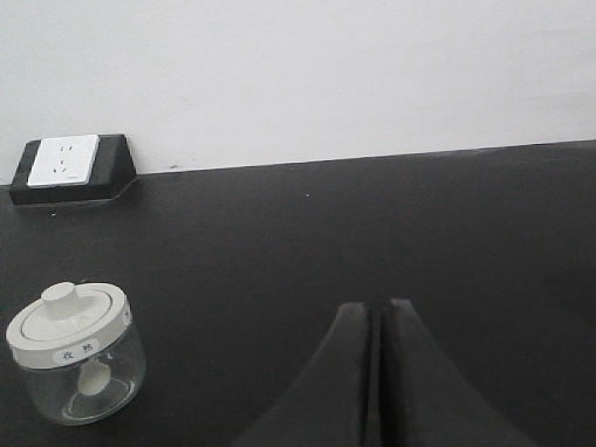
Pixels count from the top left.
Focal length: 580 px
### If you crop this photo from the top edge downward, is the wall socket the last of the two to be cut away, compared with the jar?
no

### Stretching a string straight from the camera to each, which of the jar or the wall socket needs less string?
the jar

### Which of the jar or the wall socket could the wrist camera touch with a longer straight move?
the wall socket

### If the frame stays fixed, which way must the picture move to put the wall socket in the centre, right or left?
right

